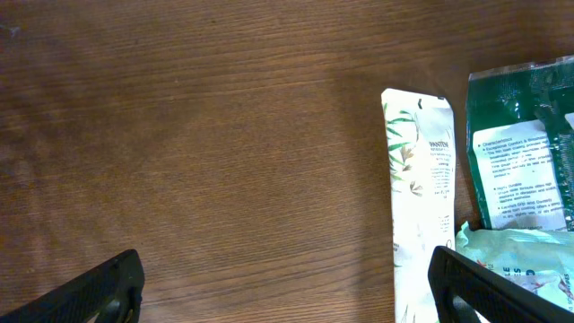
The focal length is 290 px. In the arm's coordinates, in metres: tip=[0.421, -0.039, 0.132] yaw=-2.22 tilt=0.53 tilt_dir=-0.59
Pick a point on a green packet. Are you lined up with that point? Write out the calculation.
Green packet: pixel (521, 94)
Where the gripper would land: (292, 216)
Offset right in the image ≈ 0.176 m
Offset up in the image ≈ 0.096 m
Image right, in the arm's axes = (cos(yaw), sin(yaw)) = (cos(-2.22), sin(-2.22)) = (-0.605, -0.797)
Image up, in the arm's axes = (-sin(yaw), cos(yaw)) = (0.797, -0.605)
Move = offset right × image right + offset up × image up = 0.176 × (-0.605, -0.797) + 0.096 × (0.797, -0.605) = (-0.030, -0.198) m
Target = tip + move = (0.421, -0.039) + (-0.030, -0.198) = (0.391, -0.237) m
Distance to move = √((-0.030)² + (-0.198)²) = 0.200 m
Lined up (within 0.02 m)? 0.200 ≥ 0.02, so no
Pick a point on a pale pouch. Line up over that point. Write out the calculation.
Pale pouch: pixel (417, 112)
Where the gripper would land: (292, 216)
Offset right in the image ≈ 0.088 m
Offset up in the image ≈ 0.077 m
Image right, in the arm's axes = (cos(yaw), sin(yaw)) = (cos(-2.22), sin(-2.22)) = (-0.605, -0.797)
Image up, in the arm's axes = (-sin(yaw), cos(yaw)) = (0.797, -0.605)
Move = offset right × image right + offset up × image up = 0.088 × (-0.605, -0.797) + 0.077 × (0.797, -0.605) = (0.008, -0.117) m
Target = tip + move = (0.421, -0.039) + (0.008, -0.117) = (0.429, -0.156) m
Distance to move = √(0.008² + (-0.117)²) = 0.117 m
Lined up already (within 0.02 m)? 0.117 ≥ 0.02, so no
